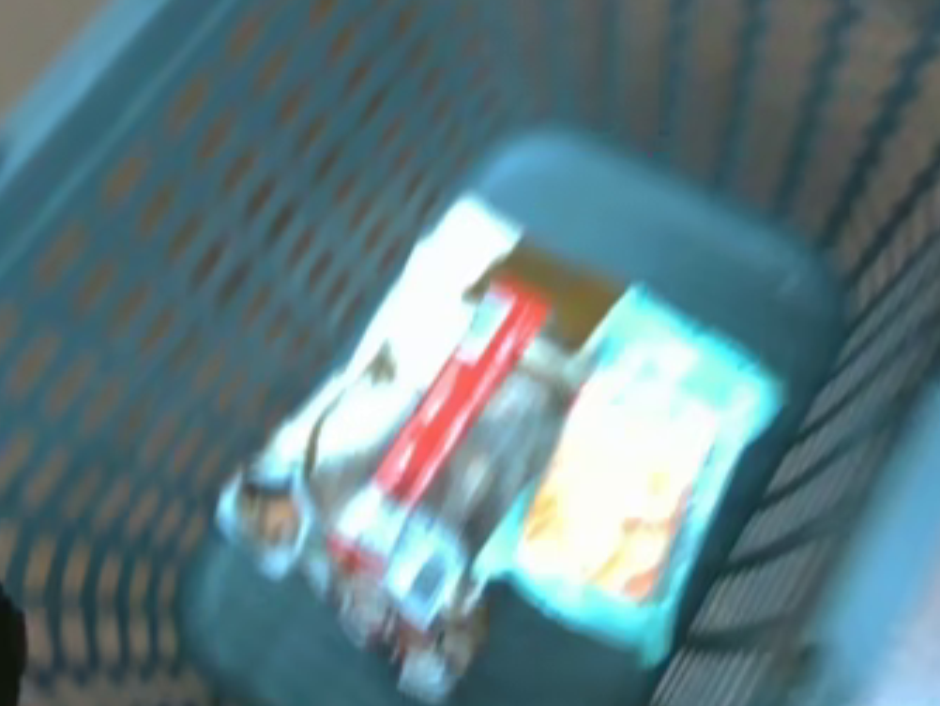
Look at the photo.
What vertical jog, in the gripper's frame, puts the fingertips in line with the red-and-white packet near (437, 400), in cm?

down by 17.0

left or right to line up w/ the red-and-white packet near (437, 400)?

left

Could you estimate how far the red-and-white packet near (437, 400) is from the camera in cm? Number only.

45.6

